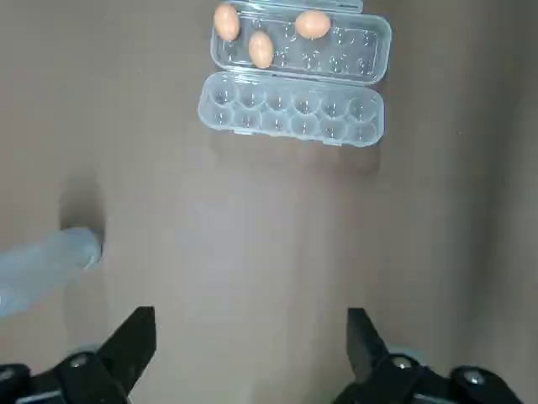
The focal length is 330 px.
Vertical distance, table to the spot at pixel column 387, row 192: 0.0 cm.
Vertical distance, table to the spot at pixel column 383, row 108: 3.0 cm.
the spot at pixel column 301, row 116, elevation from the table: 2.1 cm.
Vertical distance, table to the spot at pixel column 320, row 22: 3.1 cm.
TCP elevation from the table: 45.9 cm.
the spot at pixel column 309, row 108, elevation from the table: 1.8 cm.
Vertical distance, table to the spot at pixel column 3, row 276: 22.9 cm.
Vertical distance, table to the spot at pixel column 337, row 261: 0.0 cm.
